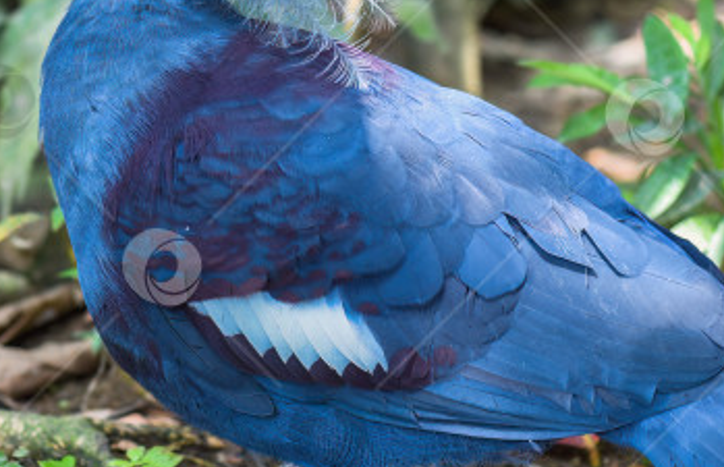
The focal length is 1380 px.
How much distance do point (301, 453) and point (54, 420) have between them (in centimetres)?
61

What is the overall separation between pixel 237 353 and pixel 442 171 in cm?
45

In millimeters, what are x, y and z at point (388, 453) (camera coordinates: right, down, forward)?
(44, 366, 2342)

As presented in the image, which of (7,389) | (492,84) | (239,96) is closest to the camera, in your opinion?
(239,96)

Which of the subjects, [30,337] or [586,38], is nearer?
[30,337]

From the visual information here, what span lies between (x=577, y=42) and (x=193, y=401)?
3010mm

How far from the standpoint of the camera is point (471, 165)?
7.53 feet

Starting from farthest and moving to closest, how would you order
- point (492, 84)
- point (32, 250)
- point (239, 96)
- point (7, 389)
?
point (492, 84) → point (32, 250) → point (7, 389) → point (239, 96)

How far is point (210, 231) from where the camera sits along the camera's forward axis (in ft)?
7.31

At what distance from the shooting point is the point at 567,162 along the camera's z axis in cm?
245

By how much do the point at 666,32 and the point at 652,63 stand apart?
0.24ft

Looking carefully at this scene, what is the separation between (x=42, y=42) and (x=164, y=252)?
1320 millimetres

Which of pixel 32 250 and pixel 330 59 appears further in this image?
pixel 32 250

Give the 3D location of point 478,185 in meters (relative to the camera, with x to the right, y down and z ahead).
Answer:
(0.19, -0.08, 2.27)

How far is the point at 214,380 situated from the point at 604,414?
2.10ft

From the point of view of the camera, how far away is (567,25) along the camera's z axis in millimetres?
5108

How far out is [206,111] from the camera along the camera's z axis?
2.26 meters

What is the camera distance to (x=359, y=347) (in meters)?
2.23

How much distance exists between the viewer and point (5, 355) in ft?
10.4

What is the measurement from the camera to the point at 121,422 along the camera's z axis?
9.53ft

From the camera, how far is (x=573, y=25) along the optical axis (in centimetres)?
511

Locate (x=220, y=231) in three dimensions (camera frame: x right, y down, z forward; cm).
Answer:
(-23, 0, 223)

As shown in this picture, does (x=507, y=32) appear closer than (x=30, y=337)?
No
